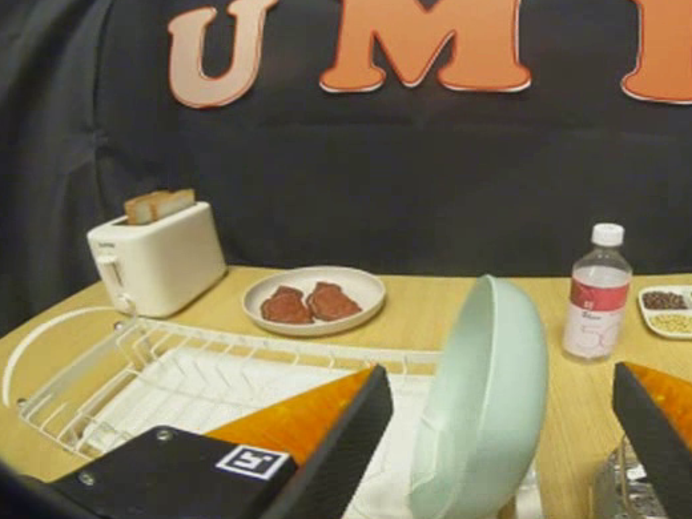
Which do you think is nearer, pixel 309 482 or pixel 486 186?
pixel 309 482

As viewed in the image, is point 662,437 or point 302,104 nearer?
point 662,437

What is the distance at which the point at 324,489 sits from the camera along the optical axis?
0.288 ft

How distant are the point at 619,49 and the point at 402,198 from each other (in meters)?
0.429

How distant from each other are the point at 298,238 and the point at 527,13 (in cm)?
55.4

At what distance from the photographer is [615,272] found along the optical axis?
0.347 m

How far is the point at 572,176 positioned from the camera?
56.9 cm

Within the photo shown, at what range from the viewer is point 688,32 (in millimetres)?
414

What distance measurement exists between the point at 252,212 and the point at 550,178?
506 mm

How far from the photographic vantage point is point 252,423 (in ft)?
0.352

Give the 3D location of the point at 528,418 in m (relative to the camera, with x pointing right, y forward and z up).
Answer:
(0.066, 0.148, -0.073)

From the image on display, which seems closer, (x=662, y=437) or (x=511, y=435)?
(x=662, y=437)

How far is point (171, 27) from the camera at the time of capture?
68.5cm

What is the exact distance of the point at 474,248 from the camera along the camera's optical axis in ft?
2.177

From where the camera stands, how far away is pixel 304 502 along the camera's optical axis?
0.078 m

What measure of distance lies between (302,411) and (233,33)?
0.749 metres

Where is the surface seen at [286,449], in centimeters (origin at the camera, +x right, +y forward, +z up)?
(-1.7, 9.5, -5.1)

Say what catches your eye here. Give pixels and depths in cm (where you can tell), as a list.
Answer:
- pale green plate (482, 399)
- basket (622, 499)
- dish rack (157, 381): 43.1 cm
